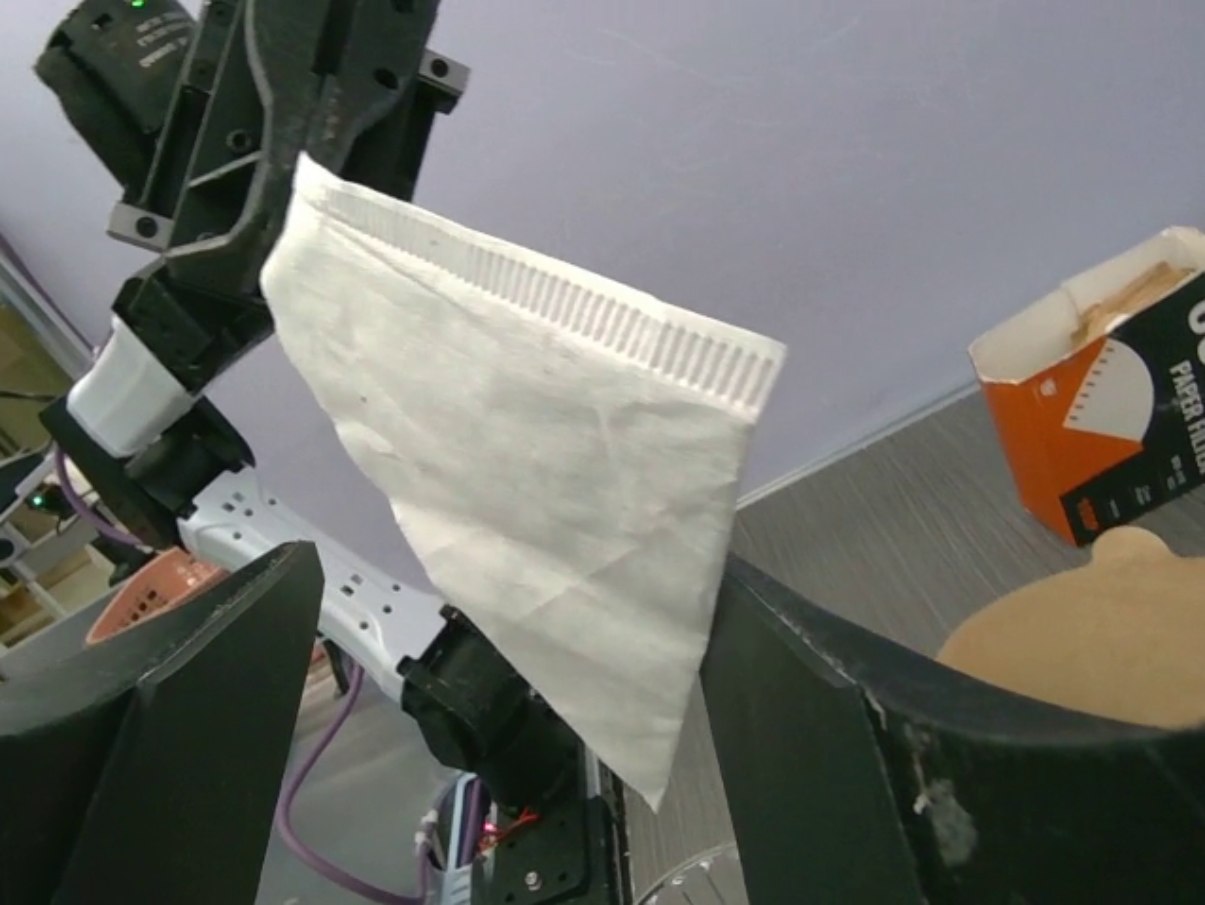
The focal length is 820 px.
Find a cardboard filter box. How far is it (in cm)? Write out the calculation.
Pixel: (1122, 371)
Endpoints: (1079, 274), (1190, 489)
Size in the image = √((1190 − 1079)² + (489 − 274)²) = 242 px
Real size ≈ 14.3 cm
Depth = focal length × real size / size in the image = 820 × 14.3 / 242 = 48.5 cm
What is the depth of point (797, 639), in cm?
9.7
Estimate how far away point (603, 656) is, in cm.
13.0
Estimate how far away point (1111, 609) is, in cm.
21.9
